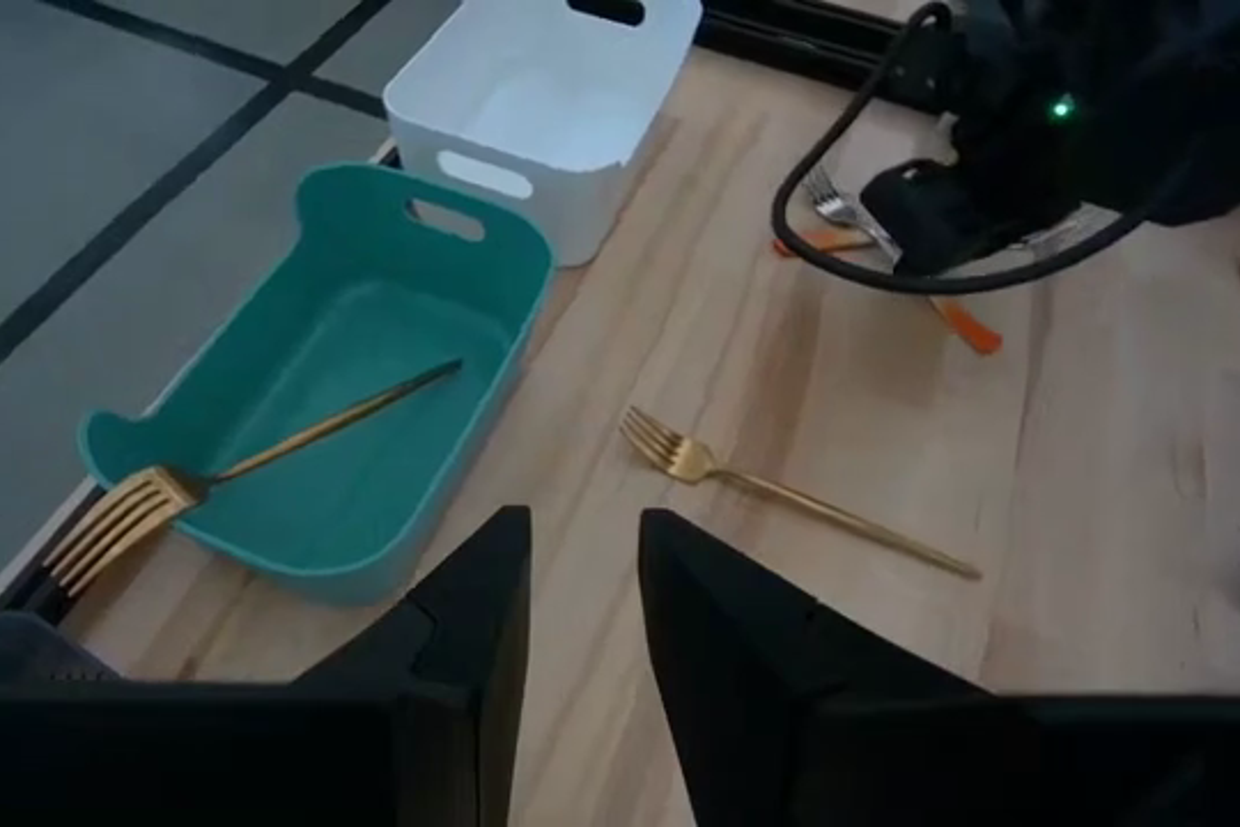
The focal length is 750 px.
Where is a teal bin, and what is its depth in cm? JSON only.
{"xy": [391, 297], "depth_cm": 43.3}
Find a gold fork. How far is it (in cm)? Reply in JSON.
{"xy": [676, 451], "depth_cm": 38.7}
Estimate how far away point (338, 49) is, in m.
1.974
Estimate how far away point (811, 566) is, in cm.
35.8
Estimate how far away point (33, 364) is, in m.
1.398
